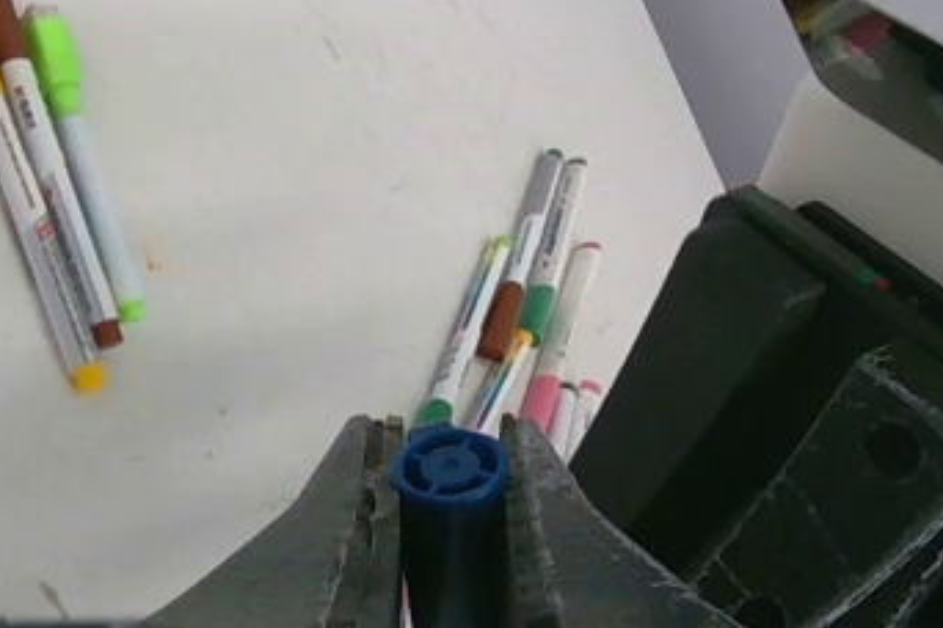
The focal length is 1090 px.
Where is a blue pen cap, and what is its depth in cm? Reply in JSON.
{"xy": [450, 472], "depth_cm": 12.0}
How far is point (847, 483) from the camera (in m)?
0.15
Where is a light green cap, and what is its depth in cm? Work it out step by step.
Position in the image: (48, 31)
Opposite edges: (42, 7), (69, 114)
Size in pixels = sqrt((69 - 42)**2 + (114 - 7)**2) = 110 px
Actual size ~ 3.8 cm
Depth = focal length * actual size / size in pixels = 1090 * 3.8 / 110 = 37.7 cm
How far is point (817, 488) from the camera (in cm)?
15.3
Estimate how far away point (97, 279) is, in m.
0.34
